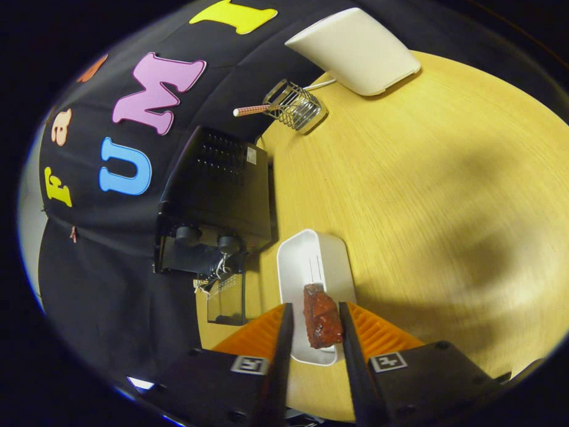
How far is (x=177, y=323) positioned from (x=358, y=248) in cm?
117.2

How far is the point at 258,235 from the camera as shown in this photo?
310mm

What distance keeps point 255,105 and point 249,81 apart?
107 mm

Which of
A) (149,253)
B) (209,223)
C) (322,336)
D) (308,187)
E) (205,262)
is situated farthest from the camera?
(149,253)

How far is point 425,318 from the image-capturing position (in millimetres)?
121

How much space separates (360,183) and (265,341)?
0.21 meters

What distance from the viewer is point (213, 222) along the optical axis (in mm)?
272

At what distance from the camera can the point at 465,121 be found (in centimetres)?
12.2

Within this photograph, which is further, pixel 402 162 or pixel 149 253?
pixel 149 253

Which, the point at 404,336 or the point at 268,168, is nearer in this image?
the point at 404,336

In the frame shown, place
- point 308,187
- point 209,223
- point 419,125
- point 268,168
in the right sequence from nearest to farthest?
1. point 419,125
2. point 209,223
3. point 308,187
4. point 268,168

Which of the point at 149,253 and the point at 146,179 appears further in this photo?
the point at 149,253

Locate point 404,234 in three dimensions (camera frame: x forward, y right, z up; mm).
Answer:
(165, 112, -22)

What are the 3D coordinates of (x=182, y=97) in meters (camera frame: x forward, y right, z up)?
(0.531, -0.377, 0.466)

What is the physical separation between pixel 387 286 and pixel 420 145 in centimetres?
17.2

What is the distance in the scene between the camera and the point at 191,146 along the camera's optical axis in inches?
12.56

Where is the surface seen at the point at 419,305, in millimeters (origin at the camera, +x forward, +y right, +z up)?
(131, 116, -93)

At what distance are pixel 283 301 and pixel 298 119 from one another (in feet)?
1.14

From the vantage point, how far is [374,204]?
8.03 inches

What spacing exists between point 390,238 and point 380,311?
8.5cm

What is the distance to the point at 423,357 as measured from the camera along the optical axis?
0.05 metres

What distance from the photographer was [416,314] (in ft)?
0.42

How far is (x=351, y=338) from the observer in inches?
3.34
